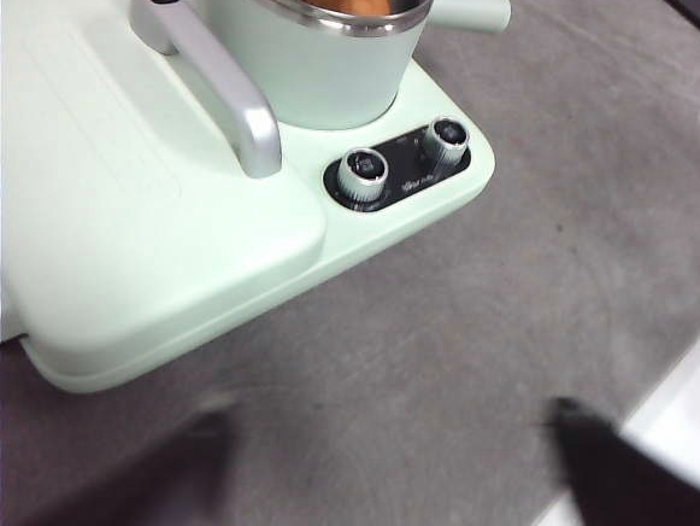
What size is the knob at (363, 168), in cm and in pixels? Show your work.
Actual size ≈ 3.8 cm
Edge pixels: (354, 201), (369, 150)
Size in the image = sqrt((369 - 354)^2 + (201 - 150)^2) = 53 px
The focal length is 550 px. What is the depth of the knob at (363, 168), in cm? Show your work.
Distance = focal length * actual size / size in the image = 550 * 3.8 / 53 = 39.4 cm
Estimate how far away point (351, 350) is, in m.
0.38
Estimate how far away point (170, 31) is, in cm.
31.3
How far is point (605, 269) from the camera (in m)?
0.50
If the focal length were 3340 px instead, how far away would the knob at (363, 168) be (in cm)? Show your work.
Distance = focal length * actual size / size in the image = 3340 * 3.8 / 53 = 239.5 cm
